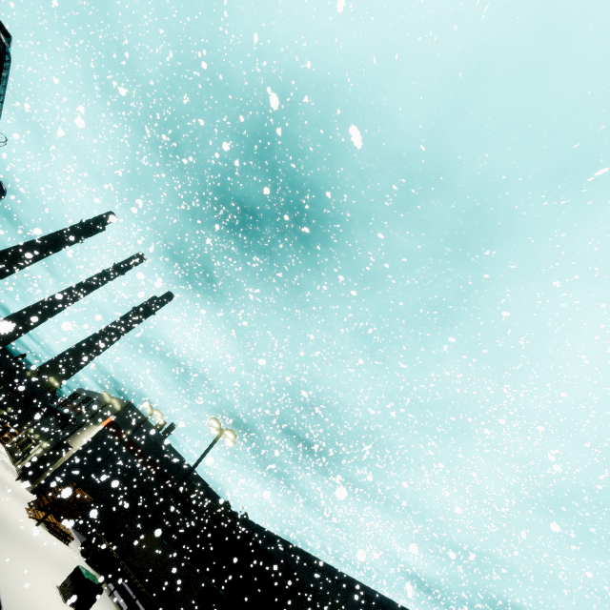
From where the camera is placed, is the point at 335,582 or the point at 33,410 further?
the point at 33,410

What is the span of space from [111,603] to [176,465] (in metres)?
20.9

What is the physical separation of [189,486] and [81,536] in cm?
1197

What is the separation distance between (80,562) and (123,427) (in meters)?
15.3

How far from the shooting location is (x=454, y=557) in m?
9.23

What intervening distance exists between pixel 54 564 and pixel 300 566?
2569cm

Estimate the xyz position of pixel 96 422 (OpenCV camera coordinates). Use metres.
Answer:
(-24.56, 13.88, 35.97)

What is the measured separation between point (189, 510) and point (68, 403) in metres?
25.3

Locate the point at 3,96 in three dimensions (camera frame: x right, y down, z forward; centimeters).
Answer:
(-1790, -1235, 1809)

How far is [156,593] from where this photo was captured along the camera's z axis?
21922mm

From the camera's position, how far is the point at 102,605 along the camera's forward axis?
17.2m

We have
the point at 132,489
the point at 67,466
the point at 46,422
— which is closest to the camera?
the point at 67,466

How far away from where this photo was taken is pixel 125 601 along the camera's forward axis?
22.8 metres

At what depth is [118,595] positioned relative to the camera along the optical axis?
75.3ft

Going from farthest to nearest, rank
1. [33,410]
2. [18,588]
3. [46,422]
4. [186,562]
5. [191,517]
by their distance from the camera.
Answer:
[33,410], [46,422], [191,517], [186,562], [18,588]

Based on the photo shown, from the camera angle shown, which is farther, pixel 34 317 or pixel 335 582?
pixel 335 582

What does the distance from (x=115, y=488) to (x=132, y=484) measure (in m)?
1.77

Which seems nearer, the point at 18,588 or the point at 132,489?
the point at 18,588

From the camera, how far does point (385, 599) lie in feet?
91.4

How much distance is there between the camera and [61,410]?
41.6m

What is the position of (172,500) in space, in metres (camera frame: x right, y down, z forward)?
(-16.65, 24.52, 38.19)

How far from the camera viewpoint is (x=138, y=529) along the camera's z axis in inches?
1095

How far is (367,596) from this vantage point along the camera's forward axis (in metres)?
28.7
